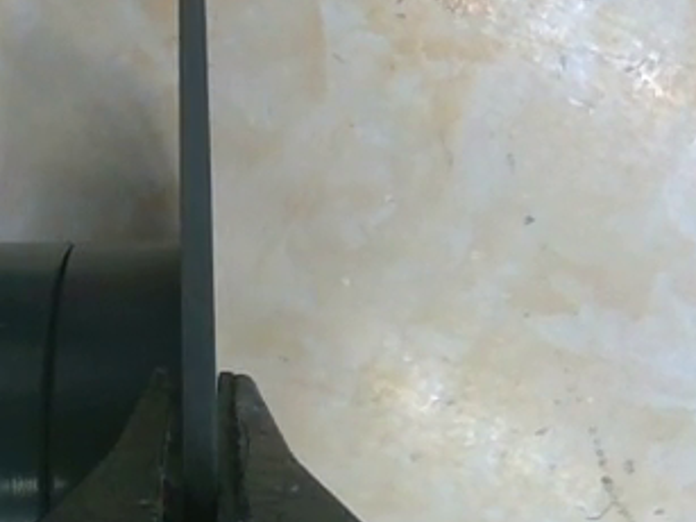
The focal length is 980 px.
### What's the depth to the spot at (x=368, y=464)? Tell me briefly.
11.7 in.

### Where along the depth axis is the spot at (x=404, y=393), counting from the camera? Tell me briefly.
It's 11.6 in away.

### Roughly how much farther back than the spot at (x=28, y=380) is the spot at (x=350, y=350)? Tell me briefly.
5.6 in farther.

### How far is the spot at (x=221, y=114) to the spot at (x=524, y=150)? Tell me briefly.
Around 3.5 in.

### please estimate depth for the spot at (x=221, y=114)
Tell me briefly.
Somewhere near 11.3 in.

